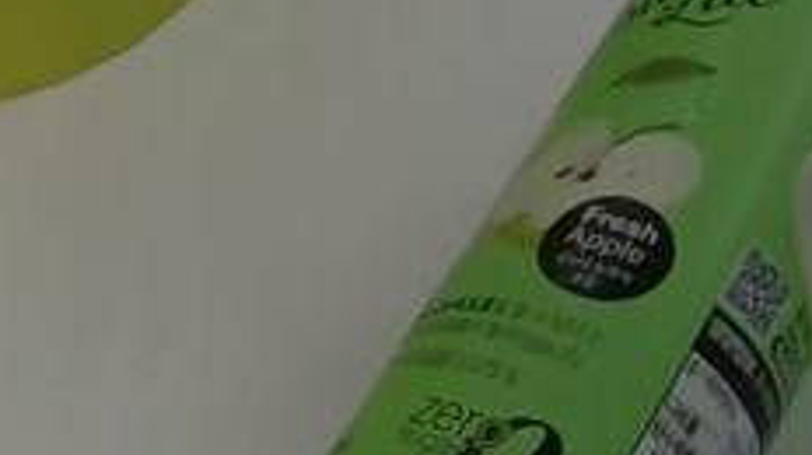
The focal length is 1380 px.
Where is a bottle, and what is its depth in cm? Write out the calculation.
Location: (628, 372)
Opposite edges: (483, 223), (800, 387)
Size in pixels = √((800 − 483)² + (387 − 223)²) = 357 px
True size ≈ 6.0 cm
Depth = focal length × true size / size in pixels = 1380 × 6.0 / 357 = 23.2 cm
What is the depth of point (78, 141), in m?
0.37
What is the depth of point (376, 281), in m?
0.31
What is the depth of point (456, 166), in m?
0.33
